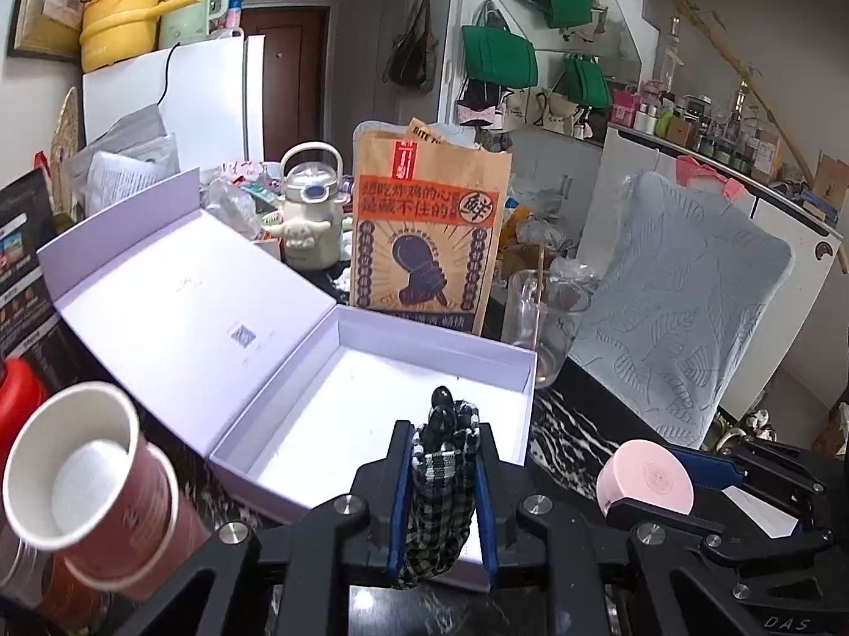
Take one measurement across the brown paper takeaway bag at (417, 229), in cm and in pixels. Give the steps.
Real size ≈ 14.4 cm
Opposite edges: (354, 219), (496, 243)
Apparent size = √((496 - 354)² + (243 - 219)²) = 144 px
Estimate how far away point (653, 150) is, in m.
1.28
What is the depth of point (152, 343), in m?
0.25
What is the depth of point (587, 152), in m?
1.88
